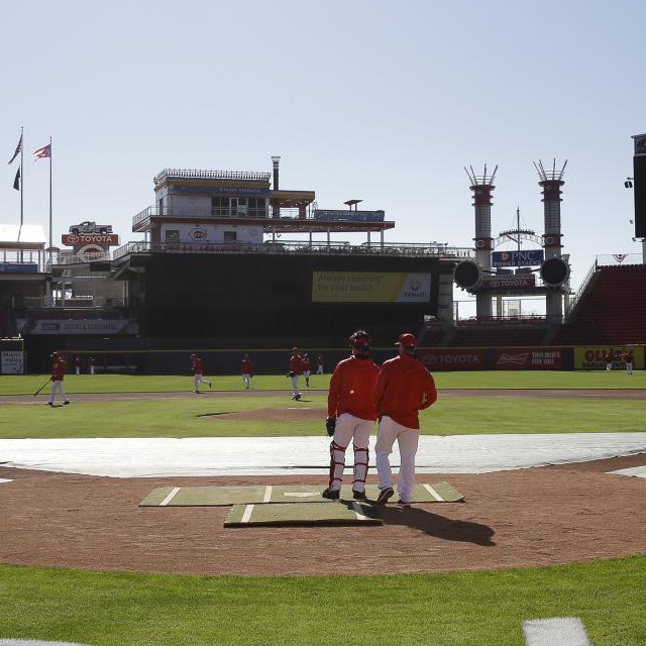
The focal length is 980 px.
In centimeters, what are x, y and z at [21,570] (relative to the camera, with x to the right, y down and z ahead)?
(-259, 213, 845)

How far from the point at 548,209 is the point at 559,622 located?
70233 mm

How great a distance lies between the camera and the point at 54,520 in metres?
11.0

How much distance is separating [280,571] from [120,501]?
14.8 feet

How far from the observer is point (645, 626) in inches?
252

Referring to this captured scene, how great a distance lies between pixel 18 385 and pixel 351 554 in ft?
138

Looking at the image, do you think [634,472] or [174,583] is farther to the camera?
[634,472]

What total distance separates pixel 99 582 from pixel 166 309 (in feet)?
212

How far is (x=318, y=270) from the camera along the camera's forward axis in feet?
245

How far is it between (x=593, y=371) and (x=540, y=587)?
51115 millimetres

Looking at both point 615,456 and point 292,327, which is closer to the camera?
point 615,456

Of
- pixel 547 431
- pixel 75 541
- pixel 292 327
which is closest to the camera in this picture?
pixel 75 541

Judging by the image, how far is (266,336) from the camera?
7371cm

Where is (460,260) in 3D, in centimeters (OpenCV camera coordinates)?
(1096, -495, 7796)

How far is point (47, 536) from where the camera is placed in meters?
10.1

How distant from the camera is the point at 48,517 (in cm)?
1124

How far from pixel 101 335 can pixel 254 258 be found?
42.5 feet

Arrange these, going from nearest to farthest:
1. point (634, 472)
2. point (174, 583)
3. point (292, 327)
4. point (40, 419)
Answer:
point (174, 583), point (634, 472), point (40, 419), point (292, 327)

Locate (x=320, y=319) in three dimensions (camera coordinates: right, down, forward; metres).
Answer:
(-0.19, -0.28, 75.13)

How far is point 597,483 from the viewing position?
1348 cm

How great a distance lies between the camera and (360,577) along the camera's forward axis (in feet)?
26.4

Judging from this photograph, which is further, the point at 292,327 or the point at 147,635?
the point at 292,327

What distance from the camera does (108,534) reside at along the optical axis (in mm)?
10121
